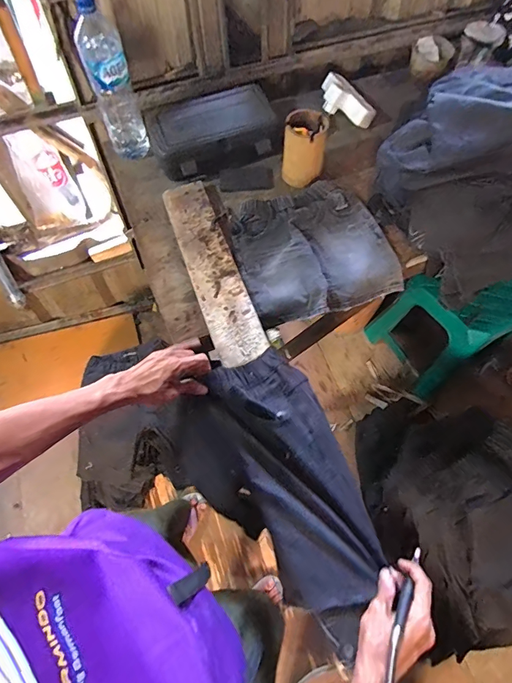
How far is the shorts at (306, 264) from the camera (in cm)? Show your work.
Edges: (240, 272), (383, 233)
Real size ≈ 32.2 cm
Apparent size = √((383 - 240)² + (272 - 233)²) = 148 px
Focal length ≈ 400 px
Depth = focal length × real size / apparent size = 400 × 32.2 / 148 = 87.0 cm
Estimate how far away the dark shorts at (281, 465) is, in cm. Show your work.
Edges: (219, 366), (342, 608)
Real size ≈ 42.2 cm
Apparent size = √((342 - 219)² + (608 - 366)²) = 271 px
Depth = focal length × real size / apparent size = 400 × 42.2 / 271 = 62.3 cm
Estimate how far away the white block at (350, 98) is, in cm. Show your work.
Edges: (321, 86), (375, 115)
Real size ≈ 16.0 cm
Apparent size = √((375 - 321)² + (115 - 86)²) = 61 px
Depth = focal length × real size / apparent size = 400 × 16.0 / 61 = 104.9 cm
